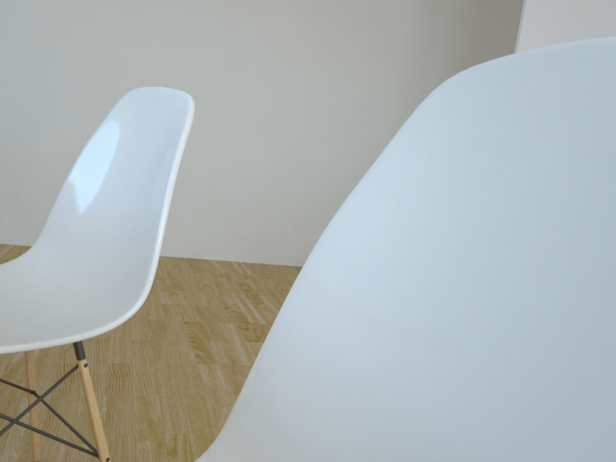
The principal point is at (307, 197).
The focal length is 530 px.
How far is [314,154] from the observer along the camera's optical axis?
12.3 feet

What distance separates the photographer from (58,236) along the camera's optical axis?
115 cm

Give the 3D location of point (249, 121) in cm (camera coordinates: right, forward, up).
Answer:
(-39, 358, 51)

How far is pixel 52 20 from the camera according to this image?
311cm

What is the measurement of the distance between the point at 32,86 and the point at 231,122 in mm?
1190

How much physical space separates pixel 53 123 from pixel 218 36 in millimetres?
1143

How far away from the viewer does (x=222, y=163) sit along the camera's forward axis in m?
3.55

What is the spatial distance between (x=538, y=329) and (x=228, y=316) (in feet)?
7.69

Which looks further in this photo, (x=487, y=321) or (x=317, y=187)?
(x=317, y=187)

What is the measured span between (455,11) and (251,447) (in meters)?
4.04

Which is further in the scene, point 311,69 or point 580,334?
point 311,69

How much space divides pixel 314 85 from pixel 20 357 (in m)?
2.54

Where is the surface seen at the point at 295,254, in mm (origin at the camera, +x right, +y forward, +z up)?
(-88, 3813, -407)

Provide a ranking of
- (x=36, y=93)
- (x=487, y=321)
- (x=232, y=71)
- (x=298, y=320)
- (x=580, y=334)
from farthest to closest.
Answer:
1. (x=232, y=71)
2. (x=36, y=93)
3. (x=298, y=320)
4. (x=487, y=321)
5. (x=580, y=334)

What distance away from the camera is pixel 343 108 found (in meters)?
3.79

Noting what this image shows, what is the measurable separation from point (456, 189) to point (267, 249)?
3.41 meters

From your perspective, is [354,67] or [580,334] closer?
[580,334]

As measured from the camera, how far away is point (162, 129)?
1.07 metres

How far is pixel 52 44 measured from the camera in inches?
123

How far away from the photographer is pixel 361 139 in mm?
3868

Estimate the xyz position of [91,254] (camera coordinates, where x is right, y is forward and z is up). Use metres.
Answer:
(-0.44, 1.09, -0.12)

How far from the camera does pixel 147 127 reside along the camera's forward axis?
1.11 m

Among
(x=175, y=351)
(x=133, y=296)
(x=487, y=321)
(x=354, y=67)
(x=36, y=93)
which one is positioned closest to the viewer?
(x=487, y=321)
